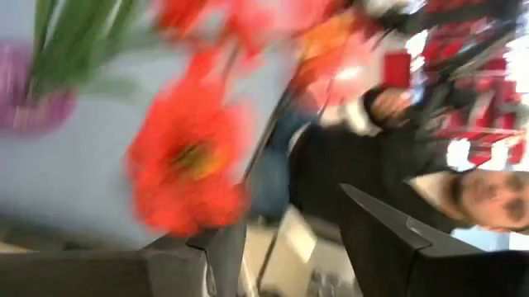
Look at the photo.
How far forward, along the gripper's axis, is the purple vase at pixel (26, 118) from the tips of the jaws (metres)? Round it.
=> 0.14 metres in the pointing direction.
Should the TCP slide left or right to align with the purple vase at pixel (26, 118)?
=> I'd say left.
